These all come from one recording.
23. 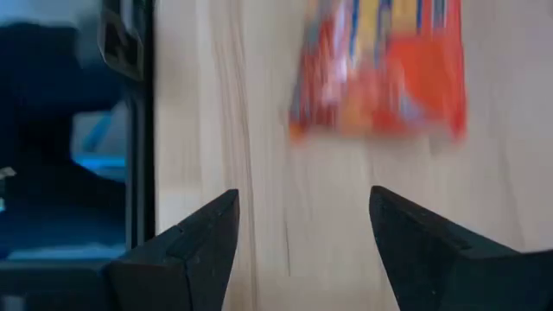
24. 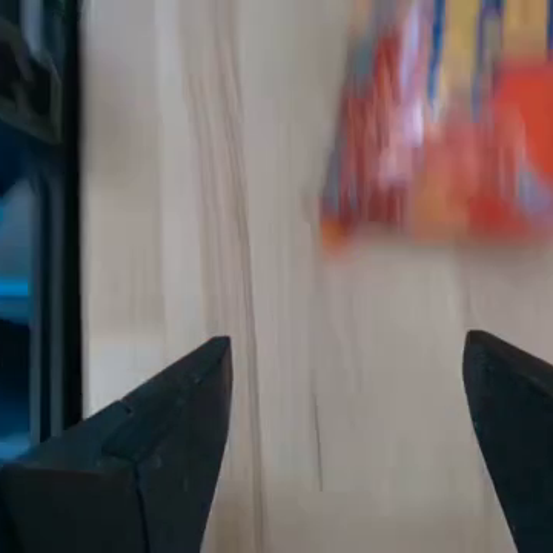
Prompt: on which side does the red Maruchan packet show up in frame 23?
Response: right

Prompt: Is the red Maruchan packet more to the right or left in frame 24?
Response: right

